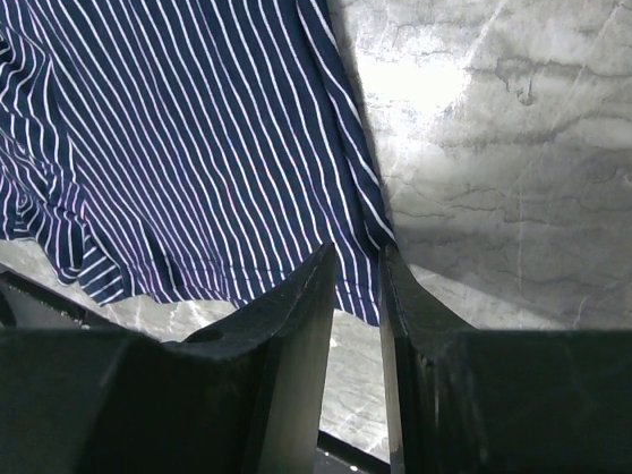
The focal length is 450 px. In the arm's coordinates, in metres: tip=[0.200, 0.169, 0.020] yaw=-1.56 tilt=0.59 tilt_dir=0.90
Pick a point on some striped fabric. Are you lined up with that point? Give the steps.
Striped fabric: pixel (185, 153)
Where the gripper would land: (364, 245)
Gap right in the picture ~ -0.082 m
Gap up in the picture ~ 0.019 m
Picture right, in the arm's axes = (cos(yaw), sin(yaw)) = (cos(-1.56), sin(-1.56)) = (0.011, -1.000)
Picture up, in the arm's axes = (-sin(yaw), cos(yaw)) = (1.000, 0.011)
Move = gap right * picture right + gap up * picture up = -0.082 * (0.011, -1.000) + 0.019 * (1.000, 0.011) = (0.018, 0.082) m
New position = tip + move = (0.200, 0.169) + (0.018, 0.082) = (0.218, 0.251) m
Distance to move = sqrt(0.018**2 + 0.082**2) = 0.084 m
Lined up (within 0.02 m)? 0.084 >= 0.02, so no
